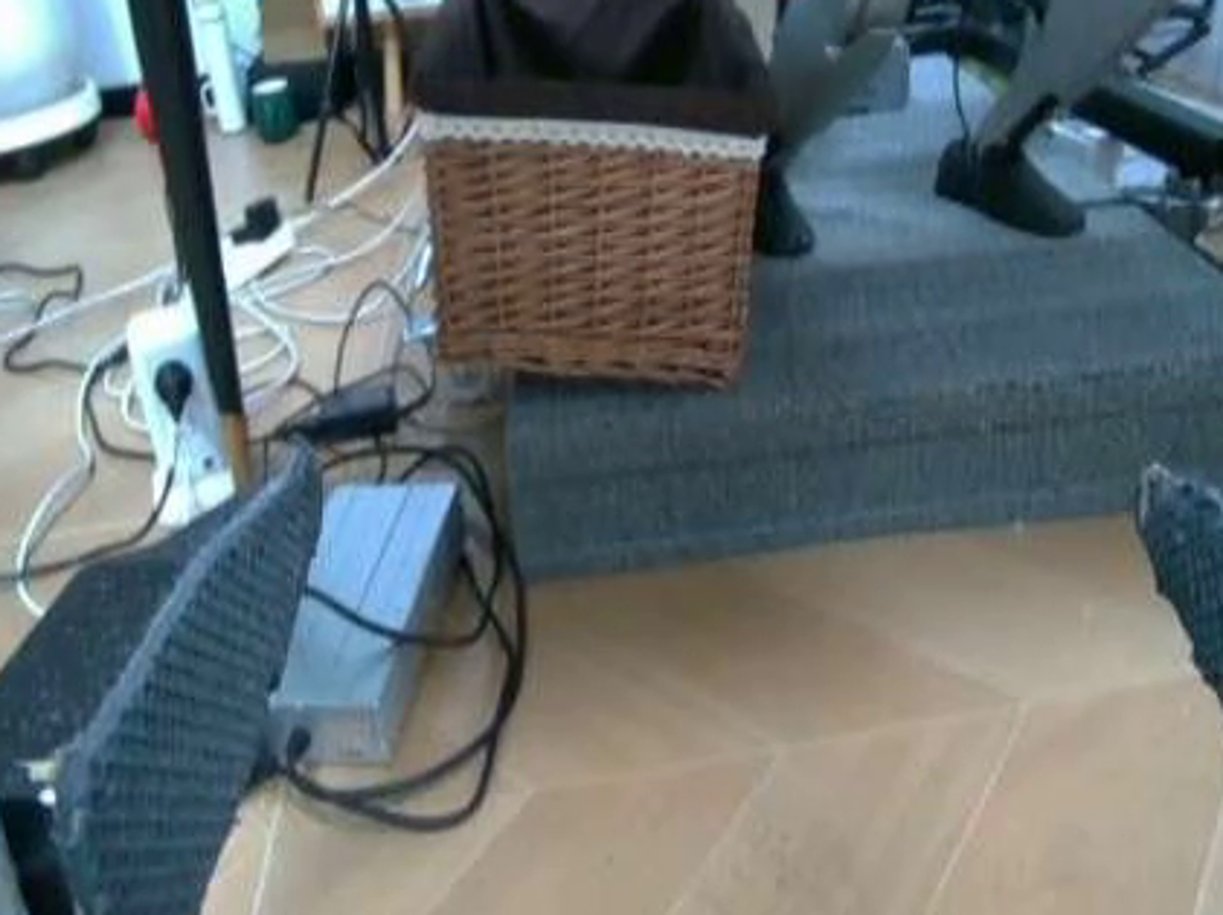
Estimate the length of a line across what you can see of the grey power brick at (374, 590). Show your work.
Actual size ≈ 25.0 cm
Endpoints: (328, 763), (403, 482)
Apparent size = √((403 - 328)² + (763 - 482)²) = 291 px
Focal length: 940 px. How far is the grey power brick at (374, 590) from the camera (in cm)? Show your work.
Distance = focal length · actual size / apparent size = 940 · 25.0 / 291 = 80.8 cm
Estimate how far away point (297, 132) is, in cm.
216.2
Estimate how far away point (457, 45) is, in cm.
92.6
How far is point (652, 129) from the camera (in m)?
0.805
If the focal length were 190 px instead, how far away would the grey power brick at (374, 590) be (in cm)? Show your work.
Distance = focal length · actual size / apparent size = 190 · 25.0 / 291 = 16.3 cm
